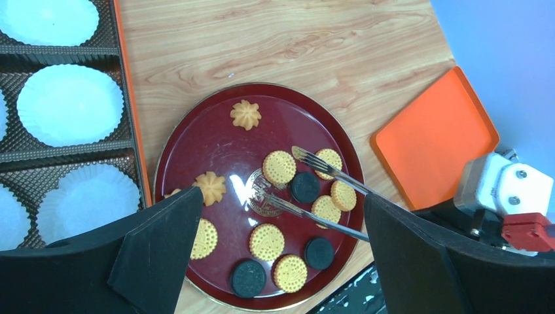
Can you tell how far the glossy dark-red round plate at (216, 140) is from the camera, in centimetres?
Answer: 37.8
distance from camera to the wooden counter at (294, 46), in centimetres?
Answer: 46.0
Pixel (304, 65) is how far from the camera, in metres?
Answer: 0.462
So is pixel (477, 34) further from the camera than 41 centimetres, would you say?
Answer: yes
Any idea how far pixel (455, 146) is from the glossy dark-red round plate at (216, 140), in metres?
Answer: 0.497
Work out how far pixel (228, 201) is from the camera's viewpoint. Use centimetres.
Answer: 37.1
